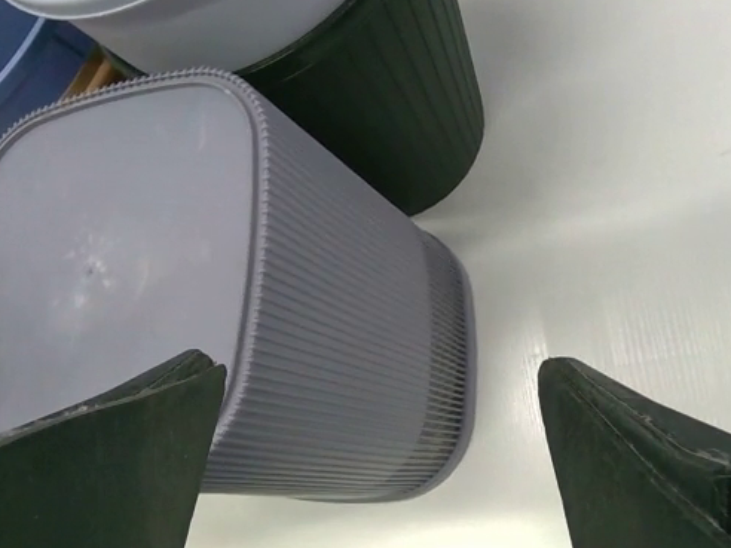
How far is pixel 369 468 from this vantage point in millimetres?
367

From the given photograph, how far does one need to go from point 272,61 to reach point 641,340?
34.2cm

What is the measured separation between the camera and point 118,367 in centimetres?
26.4

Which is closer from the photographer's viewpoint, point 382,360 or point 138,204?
point 138,204

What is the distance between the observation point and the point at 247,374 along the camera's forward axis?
243 millimetres

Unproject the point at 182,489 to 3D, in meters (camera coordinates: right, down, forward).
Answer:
(-0.039, 0.046, 0.124)

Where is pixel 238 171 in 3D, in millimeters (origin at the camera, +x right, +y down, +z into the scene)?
(-58, -47, 269)

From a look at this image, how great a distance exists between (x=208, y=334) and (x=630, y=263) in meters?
0.358

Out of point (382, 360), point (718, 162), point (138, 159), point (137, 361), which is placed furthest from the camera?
point (718, 162)

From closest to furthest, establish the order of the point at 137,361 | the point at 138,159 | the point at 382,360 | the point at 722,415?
the point at 137,361 → the point at 138,159 → the point at 382,360 → the point at 722,415

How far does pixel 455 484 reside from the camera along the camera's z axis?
1.542ft

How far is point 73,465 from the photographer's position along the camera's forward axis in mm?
82

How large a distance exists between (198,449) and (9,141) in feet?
0.934

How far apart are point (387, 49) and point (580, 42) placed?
0.964ft

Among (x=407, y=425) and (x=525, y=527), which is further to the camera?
(x=525, y=527)

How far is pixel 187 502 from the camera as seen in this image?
0.421ft

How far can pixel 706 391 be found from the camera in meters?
0.421

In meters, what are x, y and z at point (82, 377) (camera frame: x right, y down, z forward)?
(-0.130, 0.048, 0.270)

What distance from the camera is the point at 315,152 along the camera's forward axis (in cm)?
31.1

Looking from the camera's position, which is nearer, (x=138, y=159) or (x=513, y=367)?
(x=138, y=159)

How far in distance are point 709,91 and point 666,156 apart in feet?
0.222

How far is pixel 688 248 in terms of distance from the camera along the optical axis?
454mm

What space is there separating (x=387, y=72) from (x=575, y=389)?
27.1 cm
